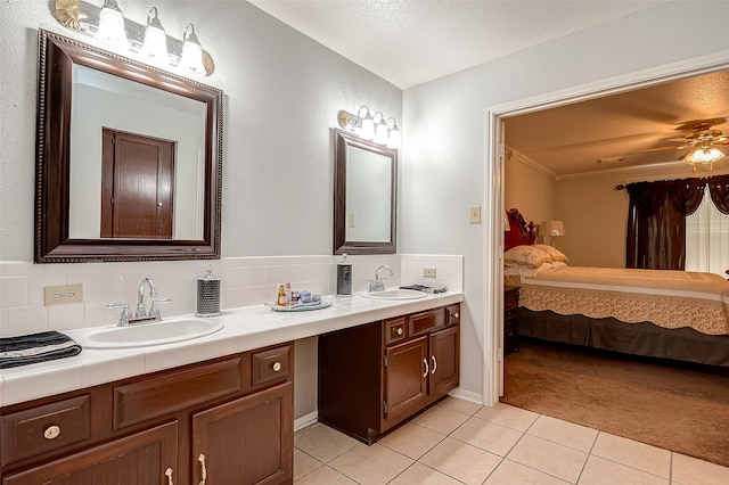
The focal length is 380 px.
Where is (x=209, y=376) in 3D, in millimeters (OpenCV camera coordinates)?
(-555, 478, 1356)

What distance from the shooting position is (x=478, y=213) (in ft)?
9.00

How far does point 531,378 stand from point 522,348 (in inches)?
37.3

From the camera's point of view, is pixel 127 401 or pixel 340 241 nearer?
pixel 127 401

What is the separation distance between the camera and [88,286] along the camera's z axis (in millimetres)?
1531

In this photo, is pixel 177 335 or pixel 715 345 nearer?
pixel 177 335

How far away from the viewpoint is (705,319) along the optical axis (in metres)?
3.29

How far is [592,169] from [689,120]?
8.40ft

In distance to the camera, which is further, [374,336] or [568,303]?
[568,303]

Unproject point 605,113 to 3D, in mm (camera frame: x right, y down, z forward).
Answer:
(2356, -1265, 3717)

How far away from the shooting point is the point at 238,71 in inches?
80.7

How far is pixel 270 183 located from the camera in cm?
220

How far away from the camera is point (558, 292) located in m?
4.03

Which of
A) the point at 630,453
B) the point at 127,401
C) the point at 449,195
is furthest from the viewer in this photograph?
the point at 449,195

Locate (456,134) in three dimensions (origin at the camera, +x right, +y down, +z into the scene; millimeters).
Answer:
(697, -818, 2887)

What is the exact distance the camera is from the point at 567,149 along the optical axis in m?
5.09

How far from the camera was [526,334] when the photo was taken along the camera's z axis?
4.30 m

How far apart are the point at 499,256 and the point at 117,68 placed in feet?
8.26

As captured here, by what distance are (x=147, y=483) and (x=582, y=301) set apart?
3982 mm

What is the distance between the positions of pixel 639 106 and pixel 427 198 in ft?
7.50

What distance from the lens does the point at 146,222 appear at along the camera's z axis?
1.70 meters

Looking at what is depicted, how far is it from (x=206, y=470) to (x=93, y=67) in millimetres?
1625

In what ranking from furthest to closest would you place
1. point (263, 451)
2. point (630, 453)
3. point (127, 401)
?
point (630, 453) → point (263, 451) → point (127, 401)
